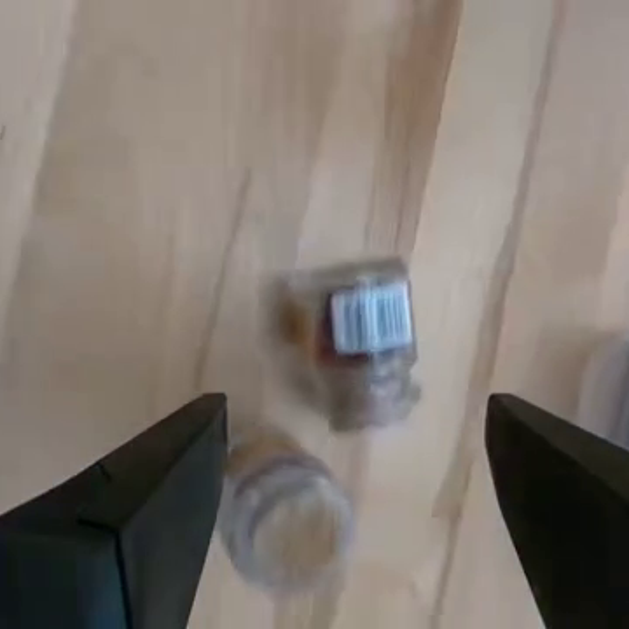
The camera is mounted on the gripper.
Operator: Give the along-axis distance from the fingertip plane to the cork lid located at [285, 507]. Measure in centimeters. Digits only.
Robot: 3.3
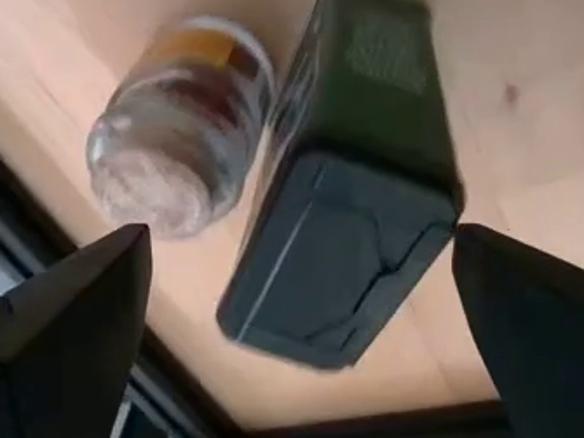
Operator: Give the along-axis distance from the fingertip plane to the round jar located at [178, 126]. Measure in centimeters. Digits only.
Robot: 2.6
